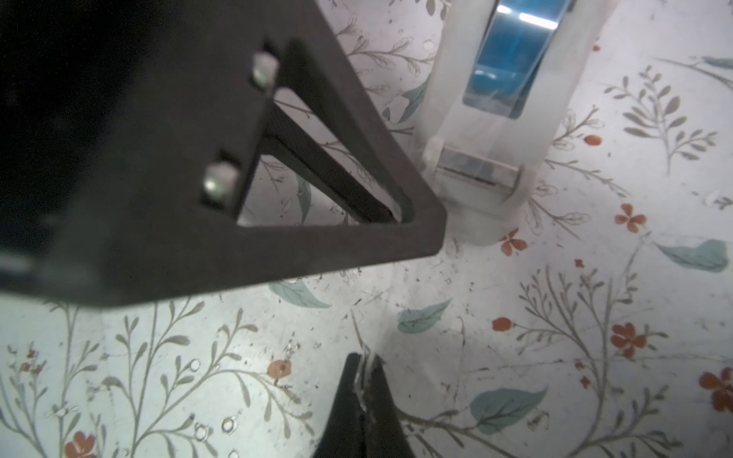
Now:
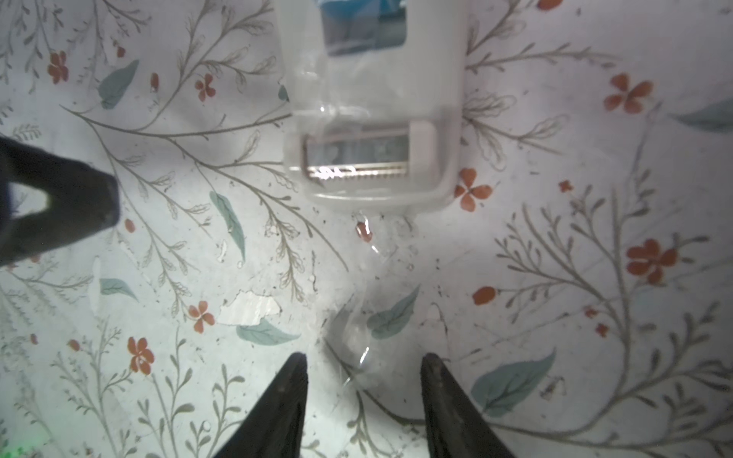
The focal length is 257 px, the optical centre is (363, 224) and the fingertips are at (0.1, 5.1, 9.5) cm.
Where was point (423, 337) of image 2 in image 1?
[442, 344]
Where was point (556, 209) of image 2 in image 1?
[570, 277]
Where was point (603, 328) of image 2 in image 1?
[586, 381]
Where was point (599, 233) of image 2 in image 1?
[596, 306]
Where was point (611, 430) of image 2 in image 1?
out of view
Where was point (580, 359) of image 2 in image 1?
[564, 402]
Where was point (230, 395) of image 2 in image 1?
[235, 342]
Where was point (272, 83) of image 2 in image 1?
[380, 103]
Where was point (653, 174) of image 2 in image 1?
[638, 278]
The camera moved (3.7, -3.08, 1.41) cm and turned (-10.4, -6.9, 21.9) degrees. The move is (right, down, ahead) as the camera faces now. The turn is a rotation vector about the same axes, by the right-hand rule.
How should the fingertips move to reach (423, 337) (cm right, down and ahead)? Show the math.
In image 1: (442, 344)
Lens distortion: small
With the camera's turn undone = (442, 344) rotated by (10.4, 6.9, -21.9) degrees = (502, 254)
Parallax in y = 254 − 337 = -83 px
Pixels from centre = 254 − 224 = 30 px
Depth = (focal length × move down − pixels from centre × move ahead) ÷ parallax = (257 × (-3.08) − 30 × 1.41) ÷ (-83) = (-791.56 − 42.3) ÷ (-83) = -833.86 ÷ (-83) = 10.0 cm
Right of the camera ≈ 2.3 cm
Down from the camera ≈ 4.1 cm
Offset = (right, down, depth) − fingertips = (2.3, 4.1, 10.0) − (0.1, 5.1, 9.5) = (2.2, -1.0, 0.5) cm
If I closed now, would that point be between the fingertips? maybe
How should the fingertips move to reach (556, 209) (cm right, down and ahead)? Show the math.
In image 1: (570, 277)
Lens distortion: small
With the camera's turn undone = (570, 277) rotated by (10.4, 6.9, -21.9) degrees = (625, 137)
Parallax in y = 137 − 209 = -72 px
Pixels from centre = 137 − 224 = -87 px
Depth = (focal length × move down − pixels from centre × move ahead) ÷ parallax = (257 × (-3.08) − (-87) × 1.41) ÷ (-72) = (-791.56 − (-122.67)) ÷ (-72) = -668.89 ÷ (-72) = 9.3 cm
Right of the camera = (x − centre x) × depth ÷ focal length = (556 − 363) × 9.3 ÷ 257 = 7.0 cm
Down from the camera = (y − centre y) × depth ÷ focal length = (209 − 224) × 9.3 ÷ 257 = -0.5 cm
Offset = (right, down, depth) − fingertips = (7.0, -0.5, 9.3) − (0.1, 5.1, 9.5) = (6.9, -5.6, -0.2) cm
If I closed now, would that point be between the fingertips? no
